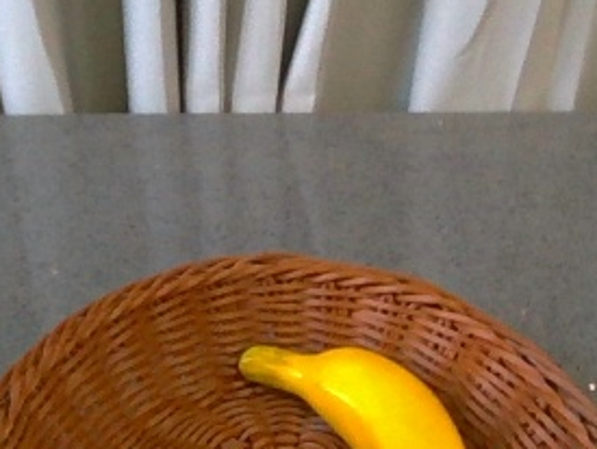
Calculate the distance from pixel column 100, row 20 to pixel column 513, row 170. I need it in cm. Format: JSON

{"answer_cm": 32.5}

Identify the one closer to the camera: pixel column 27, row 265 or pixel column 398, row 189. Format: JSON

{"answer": "pixel column 27, row 265"}

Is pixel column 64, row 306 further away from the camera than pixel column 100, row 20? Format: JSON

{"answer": false}

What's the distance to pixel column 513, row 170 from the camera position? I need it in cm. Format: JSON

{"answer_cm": 60.2}

